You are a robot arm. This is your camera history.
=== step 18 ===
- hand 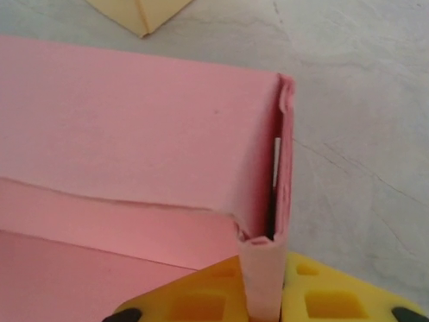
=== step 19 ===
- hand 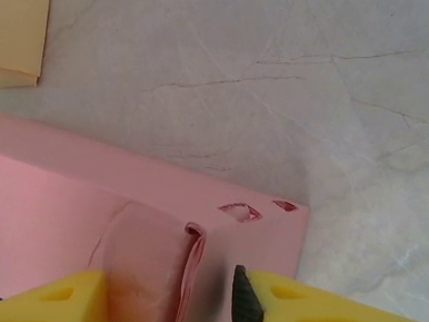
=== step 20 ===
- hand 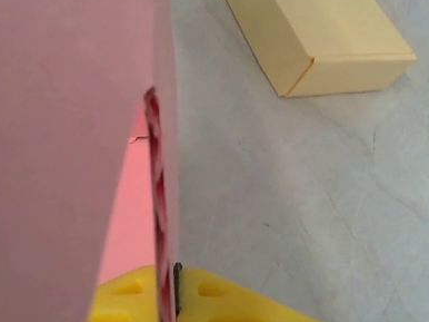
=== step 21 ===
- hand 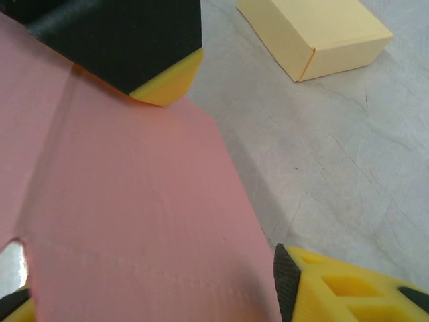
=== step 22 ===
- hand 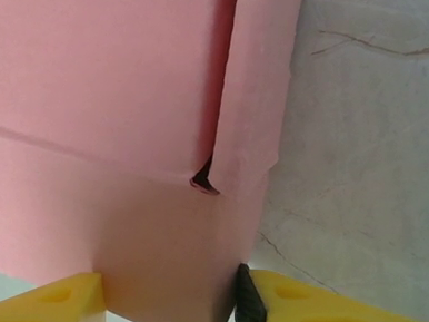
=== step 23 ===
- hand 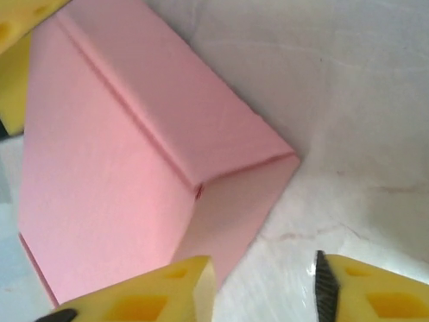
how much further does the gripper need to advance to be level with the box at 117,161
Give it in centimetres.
1.9 cm
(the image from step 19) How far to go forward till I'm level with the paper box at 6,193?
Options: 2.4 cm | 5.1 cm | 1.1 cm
2.4 cm
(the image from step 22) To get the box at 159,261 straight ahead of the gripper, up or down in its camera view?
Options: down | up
up
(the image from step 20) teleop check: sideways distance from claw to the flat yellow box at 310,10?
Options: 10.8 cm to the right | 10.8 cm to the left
10.8 cm to the right
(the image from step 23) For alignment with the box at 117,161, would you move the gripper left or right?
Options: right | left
left
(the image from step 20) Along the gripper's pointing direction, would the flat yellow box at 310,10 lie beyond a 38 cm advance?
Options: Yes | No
No
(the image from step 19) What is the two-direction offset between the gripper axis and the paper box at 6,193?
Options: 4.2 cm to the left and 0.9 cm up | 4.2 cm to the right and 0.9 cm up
4.2 cm to the left and 0.9 cm up
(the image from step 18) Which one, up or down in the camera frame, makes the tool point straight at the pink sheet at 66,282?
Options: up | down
down
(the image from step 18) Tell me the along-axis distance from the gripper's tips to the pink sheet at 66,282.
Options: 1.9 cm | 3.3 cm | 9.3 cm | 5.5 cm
3.3 cm
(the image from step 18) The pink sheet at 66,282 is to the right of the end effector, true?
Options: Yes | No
No
